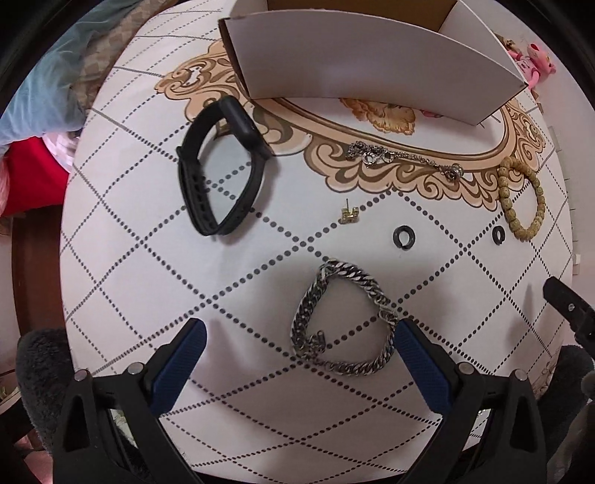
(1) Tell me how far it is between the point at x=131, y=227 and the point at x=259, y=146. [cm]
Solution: 10.6
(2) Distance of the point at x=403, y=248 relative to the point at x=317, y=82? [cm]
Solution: 11.4
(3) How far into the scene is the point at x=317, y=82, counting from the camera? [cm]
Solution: 11.2
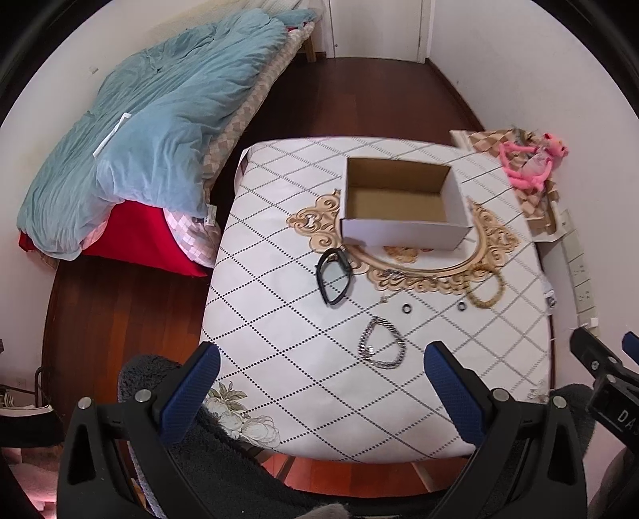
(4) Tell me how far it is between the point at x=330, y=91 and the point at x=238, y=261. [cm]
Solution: 157.2
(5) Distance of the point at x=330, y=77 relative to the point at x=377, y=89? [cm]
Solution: 41.4
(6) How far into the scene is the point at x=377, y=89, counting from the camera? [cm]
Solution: 133.9
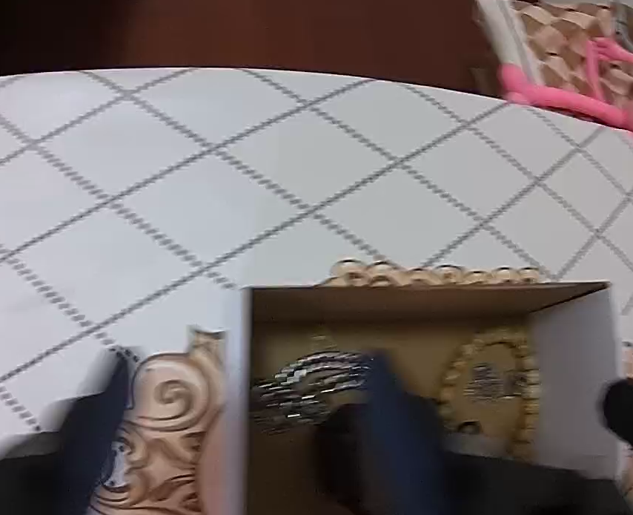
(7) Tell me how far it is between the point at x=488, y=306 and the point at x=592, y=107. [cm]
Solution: 62.9
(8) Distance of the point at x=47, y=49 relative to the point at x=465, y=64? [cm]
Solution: 90.8
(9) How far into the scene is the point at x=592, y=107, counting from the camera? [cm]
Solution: 63.3
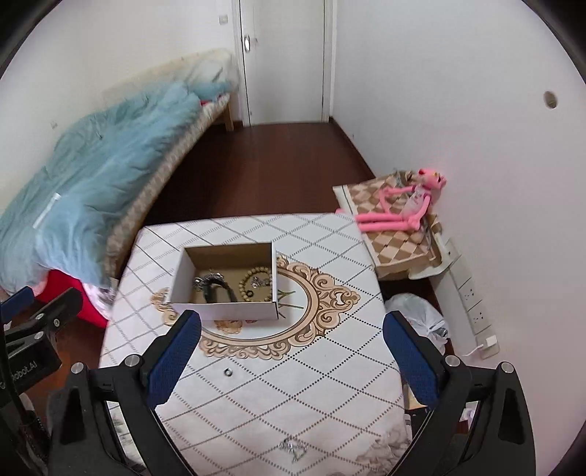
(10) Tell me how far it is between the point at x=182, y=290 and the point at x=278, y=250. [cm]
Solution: 21.6
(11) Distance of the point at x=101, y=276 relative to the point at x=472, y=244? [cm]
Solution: 110.1
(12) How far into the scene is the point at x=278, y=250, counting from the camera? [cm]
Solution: 48.6
